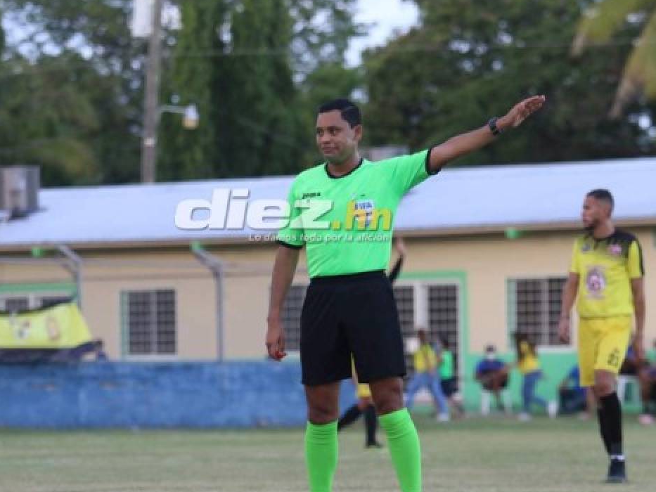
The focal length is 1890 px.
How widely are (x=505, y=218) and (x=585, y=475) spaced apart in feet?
62.3

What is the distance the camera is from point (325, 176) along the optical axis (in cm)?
963

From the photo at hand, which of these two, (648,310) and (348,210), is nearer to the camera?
(348,210)

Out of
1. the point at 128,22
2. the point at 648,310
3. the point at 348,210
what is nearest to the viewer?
the point at 348,210

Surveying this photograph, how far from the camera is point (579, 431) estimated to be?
25.8 m

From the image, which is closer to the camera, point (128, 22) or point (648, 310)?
point (648, 310)

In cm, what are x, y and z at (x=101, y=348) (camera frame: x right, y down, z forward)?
(-388, 176, 3255)

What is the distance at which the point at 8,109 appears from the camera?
187 ft

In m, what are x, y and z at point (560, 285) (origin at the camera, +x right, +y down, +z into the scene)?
(4.18, 0.70, 33.90)

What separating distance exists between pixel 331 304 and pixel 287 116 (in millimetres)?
47003

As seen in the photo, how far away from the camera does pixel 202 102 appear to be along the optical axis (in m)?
54.7

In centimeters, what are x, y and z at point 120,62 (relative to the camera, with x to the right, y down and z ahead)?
(-718, -637, 6562)

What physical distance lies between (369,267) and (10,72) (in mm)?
49192

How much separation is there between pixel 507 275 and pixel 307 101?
2815cm

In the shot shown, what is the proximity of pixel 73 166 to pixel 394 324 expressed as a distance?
1829 inches

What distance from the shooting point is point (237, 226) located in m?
11.2

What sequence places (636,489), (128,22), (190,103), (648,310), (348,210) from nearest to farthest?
(348,210), (636,489), (648,310), (190,103), (128,22)

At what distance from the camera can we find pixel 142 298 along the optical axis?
3667 centimetres

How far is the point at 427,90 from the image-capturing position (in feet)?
185

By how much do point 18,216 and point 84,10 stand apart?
2888cm

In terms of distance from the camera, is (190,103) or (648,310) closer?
(648,310)

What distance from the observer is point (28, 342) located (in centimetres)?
2748

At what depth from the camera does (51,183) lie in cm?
5888
